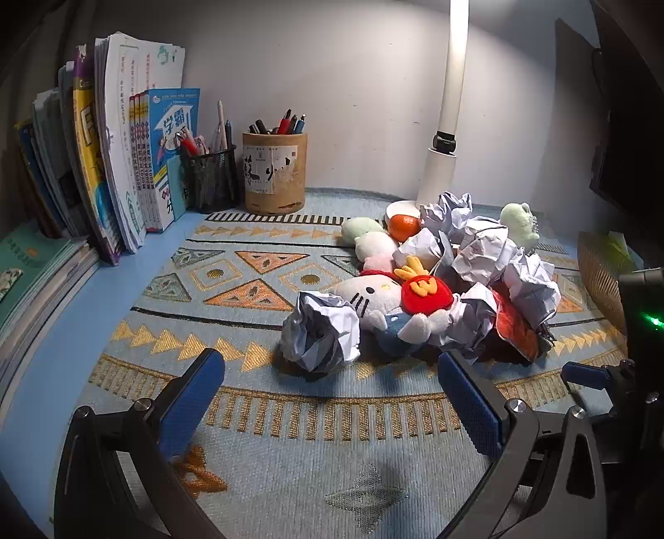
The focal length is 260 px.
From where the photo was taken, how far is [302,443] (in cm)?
12.6

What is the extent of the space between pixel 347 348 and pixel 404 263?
0.353 feet

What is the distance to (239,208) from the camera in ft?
1.25

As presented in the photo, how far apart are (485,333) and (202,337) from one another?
21.0cm

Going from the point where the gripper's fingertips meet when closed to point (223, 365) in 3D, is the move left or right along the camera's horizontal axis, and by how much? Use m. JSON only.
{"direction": "left", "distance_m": 0.049}

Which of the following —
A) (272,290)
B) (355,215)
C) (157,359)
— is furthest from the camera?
(355,215)

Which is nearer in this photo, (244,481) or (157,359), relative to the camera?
(244,481)

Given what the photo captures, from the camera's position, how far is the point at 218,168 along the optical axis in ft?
1.12

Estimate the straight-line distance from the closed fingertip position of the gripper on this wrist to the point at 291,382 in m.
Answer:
0.05

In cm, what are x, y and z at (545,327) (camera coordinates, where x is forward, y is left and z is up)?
(17.1, -20.1, -4.8)

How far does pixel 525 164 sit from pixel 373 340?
491 mm

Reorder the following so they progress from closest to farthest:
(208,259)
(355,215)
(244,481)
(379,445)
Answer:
(244,481)
(379,445)
(208,259)
(355,215)

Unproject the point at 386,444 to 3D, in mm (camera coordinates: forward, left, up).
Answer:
(127, -34, -101)

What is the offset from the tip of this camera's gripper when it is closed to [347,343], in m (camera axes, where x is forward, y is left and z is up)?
(0.009, -0.010, -0.003)

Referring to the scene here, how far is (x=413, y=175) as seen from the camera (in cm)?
40.9

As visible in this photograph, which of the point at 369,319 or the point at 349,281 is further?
the point at 349,281

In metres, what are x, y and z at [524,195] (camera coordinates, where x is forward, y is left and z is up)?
(0.407, -0.416, 0.174)

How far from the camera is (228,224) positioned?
13.28 inches

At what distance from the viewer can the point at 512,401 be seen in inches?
2.46

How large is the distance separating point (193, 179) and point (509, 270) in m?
0.43

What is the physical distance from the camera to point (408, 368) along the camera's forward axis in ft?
0.57

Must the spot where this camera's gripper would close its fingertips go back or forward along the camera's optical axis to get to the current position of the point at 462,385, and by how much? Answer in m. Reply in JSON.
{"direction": "back", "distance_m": 0.048}

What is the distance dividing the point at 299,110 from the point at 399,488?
1.539ft

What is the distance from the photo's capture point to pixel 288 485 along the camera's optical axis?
0.10m

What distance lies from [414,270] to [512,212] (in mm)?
122

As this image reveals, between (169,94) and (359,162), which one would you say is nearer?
(169,94)

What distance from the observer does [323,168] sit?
1.349ft
